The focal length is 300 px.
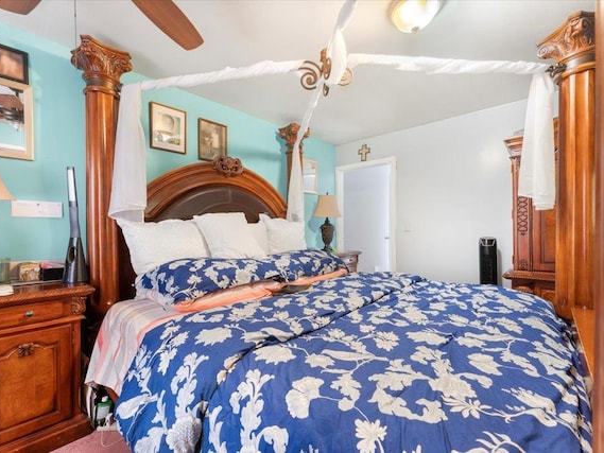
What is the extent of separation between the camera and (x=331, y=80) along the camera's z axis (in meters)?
1.61

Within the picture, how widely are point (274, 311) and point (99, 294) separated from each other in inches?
46.8

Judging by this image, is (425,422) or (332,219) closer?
(425,422)

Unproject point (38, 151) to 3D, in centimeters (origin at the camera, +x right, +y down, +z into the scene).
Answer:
(-167, -48, 183)

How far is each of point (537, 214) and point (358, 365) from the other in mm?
2475

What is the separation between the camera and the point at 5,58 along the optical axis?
1.71 metres

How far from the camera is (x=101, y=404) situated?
5.43 feet

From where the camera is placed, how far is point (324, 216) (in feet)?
12.8

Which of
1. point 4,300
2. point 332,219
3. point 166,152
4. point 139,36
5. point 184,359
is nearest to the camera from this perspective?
point 184,359

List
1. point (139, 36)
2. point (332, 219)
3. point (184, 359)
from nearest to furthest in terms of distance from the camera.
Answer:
point (184, 359), point (139, 36), point (332, 219)

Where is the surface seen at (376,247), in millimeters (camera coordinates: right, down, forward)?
(1166, 337, 4789)

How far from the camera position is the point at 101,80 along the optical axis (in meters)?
1.83

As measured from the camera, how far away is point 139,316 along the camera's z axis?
152 cm

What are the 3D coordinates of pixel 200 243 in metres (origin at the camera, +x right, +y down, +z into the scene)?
(-0.74, 0.12, 2.13)

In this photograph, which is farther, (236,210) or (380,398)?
(236,210)

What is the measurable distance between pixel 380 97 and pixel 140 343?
2.78 metres

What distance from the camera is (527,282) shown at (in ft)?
8.61

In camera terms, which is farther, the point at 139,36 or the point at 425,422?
the point at 139,36

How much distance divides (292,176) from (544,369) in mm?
2676

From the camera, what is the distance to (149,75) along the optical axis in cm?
239

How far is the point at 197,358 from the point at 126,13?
190cm

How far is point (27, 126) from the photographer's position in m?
1.77

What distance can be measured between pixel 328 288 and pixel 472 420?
1.29m
